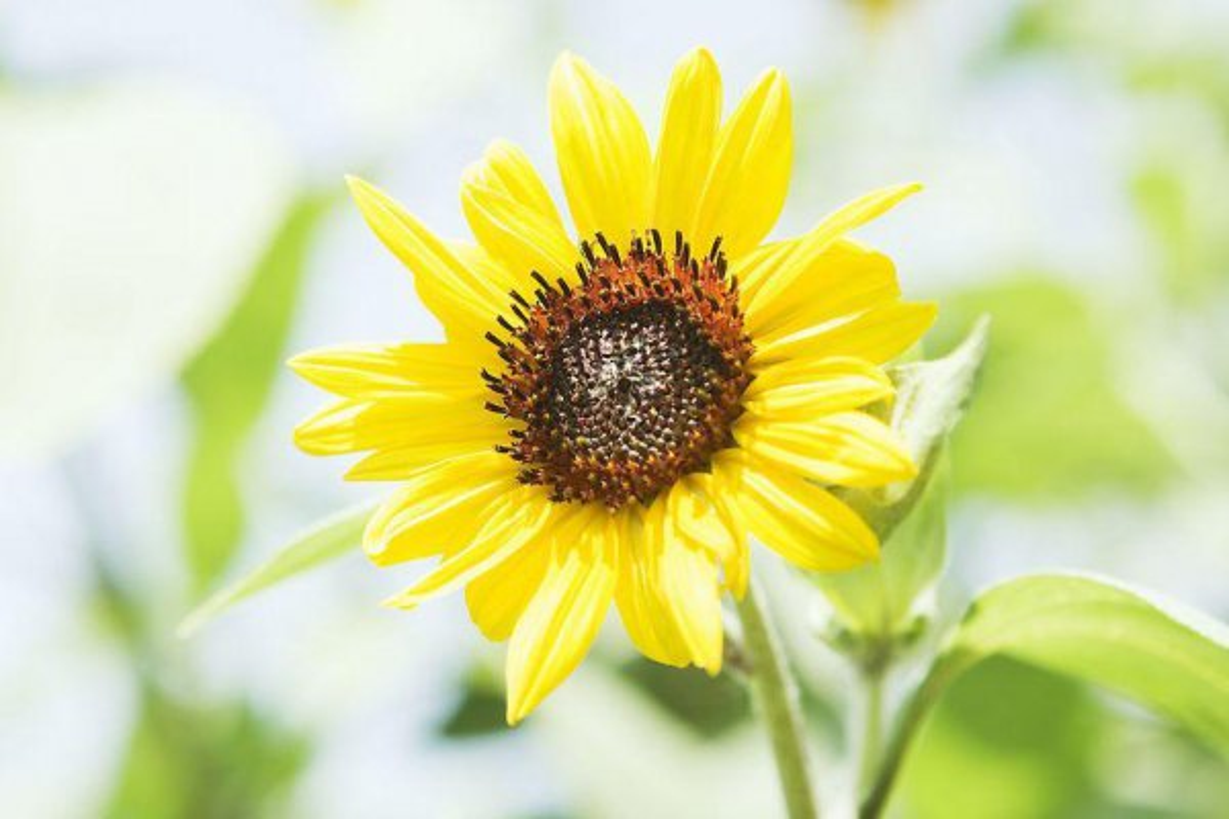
closer one? the out-of-focus leaf at (240,394) / the brown disc florets at (623,371)
=> brown disc florets
how big is the yellow petal at (560,619) lengthwise
Give it in cm.
=> 3.8
I'm curious how wide the brown disc florets at (623,371) is. Give it in cm.
=> 5.8
